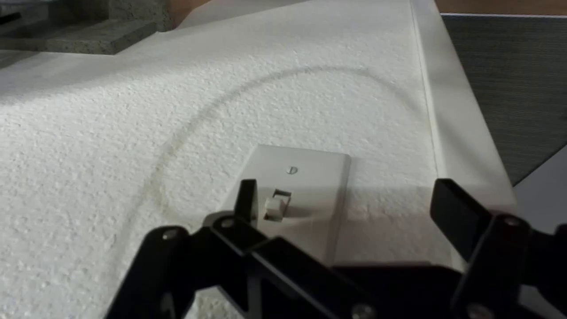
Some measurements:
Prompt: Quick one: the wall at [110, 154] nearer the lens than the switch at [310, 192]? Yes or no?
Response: no

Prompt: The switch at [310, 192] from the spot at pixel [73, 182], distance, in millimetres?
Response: about 158 millimetres

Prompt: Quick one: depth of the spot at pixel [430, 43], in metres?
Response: about 0.377 metres

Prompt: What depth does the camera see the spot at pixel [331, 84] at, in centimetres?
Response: about 32.2 centimetres

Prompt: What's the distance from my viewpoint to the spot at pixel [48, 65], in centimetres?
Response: about 40.7 centimetres

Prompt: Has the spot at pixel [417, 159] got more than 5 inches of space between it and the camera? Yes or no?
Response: yes

